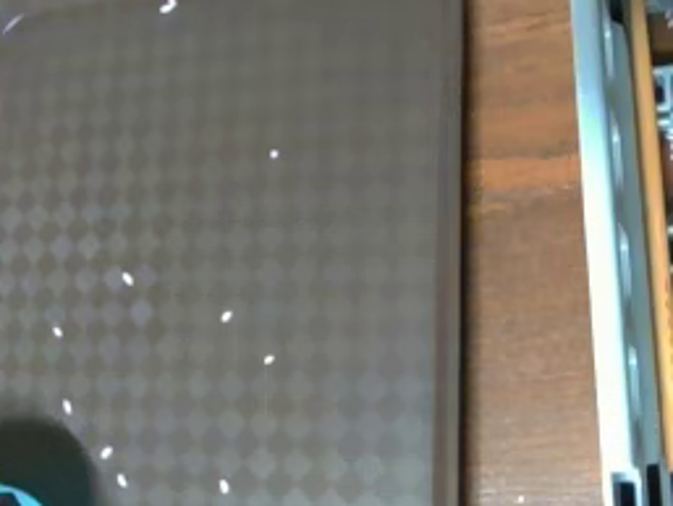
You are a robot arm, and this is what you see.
**Question:** camera-to-spot at pixel (341, 19) minus camera-to-spot at pixel (624, 253)? Give it in centimetres. Tell me briefly.
**Answer:** My estimate is 15.0 centimetres.

**Question:** In this picture, how far from the camera is the spot at pixel (87, 363)? Give it in centimetres. Tell me briefly.
**Answer:** The spot at pixel (87, 363) sits about 44.4 centimetres away.

**Question:** What's the camera depth reading for the spot at pixel (98, 22)? Give it in centimetres. Tell me briefly.
**Answer:** Close to 47.9 centimetres.

**Question:** Report the depth value at the spot at pixel (339, 271). Give it in centimetres. Tell me briefly.
**Answer:** Maybe 39.7 centimetres.

**Question:** From the camera, how far is the spot at pixel (22, 245)? Give it in centimetres. Tell me briefly.
**Answer:** About 47.3 centimetres from the camera.

**Question:** Compute the depth of the spot at pixel (637, 502) in camera coordinates. Give it in centimetres. Tell me briefly.
**Answer:** The camera is 25.2 centimetres from the spot at pixel (637, 502).

**Question:** So how far is the spot at pixel (341, 19) from the spot at pixel (637, 502)? Give it in centimetres. Tell me briefly.
**Answer:** 26.8 centimetres

